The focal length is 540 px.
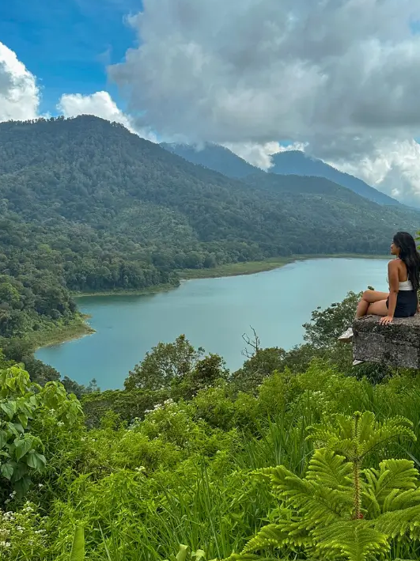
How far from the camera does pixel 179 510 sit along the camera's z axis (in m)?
2.46

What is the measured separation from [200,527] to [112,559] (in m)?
0.33

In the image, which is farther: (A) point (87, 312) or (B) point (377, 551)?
(A) point (87, 312)

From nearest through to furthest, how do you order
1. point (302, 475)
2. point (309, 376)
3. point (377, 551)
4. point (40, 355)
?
1. point (377, 551)
2. point (302, 475)
3. point (309, 376)
4. point (40, 355)

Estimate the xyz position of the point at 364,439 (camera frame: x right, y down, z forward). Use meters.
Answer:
(0.43, 0.43, 1.51)

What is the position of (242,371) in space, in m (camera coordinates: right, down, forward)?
(1.11, 2.93, 18.10)

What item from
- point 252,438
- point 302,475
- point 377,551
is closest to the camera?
point 377,551

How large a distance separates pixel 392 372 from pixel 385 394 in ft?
7.69

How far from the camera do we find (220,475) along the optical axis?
2966 millimetres

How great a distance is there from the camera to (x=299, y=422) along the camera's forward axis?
3146mm

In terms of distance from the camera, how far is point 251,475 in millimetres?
2071

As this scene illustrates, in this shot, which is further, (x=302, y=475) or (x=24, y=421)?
(x=24, y=421)

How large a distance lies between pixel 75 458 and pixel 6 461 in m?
0.60

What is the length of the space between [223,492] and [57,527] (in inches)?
46.7

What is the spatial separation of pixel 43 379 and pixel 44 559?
102 feet

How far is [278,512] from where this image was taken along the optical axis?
209 cm

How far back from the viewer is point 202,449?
4.03 meters

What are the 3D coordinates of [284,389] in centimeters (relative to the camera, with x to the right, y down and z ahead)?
(68, 97, 495)

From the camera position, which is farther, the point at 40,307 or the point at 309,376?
the point at 40,307

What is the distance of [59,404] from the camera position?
12.9 feet

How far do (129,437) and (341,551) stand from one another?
3.50 meters

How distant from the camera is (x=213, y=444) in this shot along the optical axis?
412 cm

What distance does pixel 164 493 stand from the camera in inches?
109
